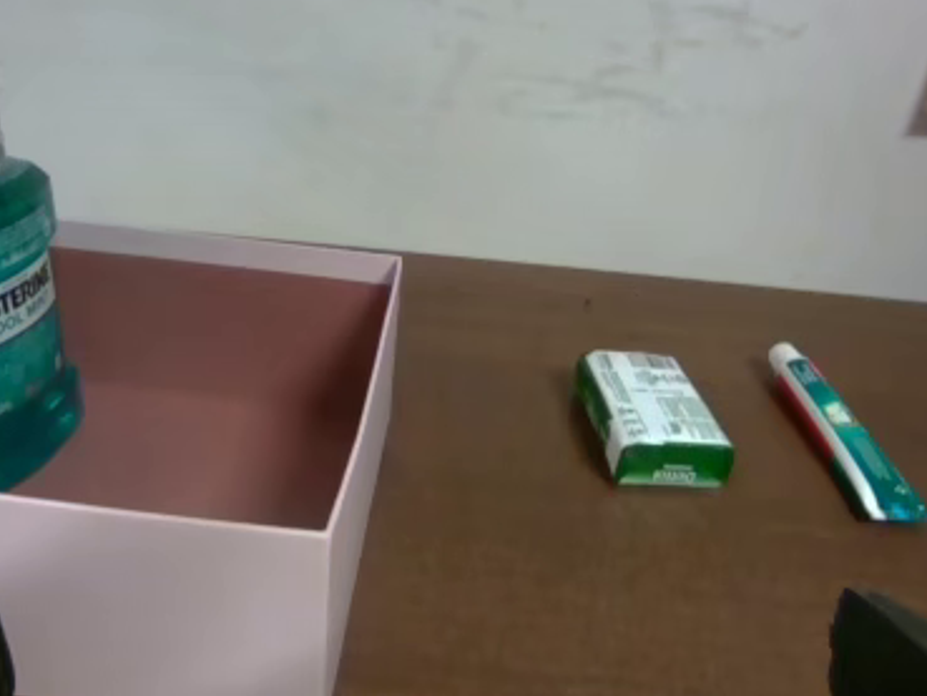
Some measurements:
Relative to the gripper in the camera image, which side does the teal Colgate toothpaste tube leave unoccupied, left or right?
Left.
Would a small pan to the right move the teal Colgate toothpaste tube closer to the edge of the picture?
No.
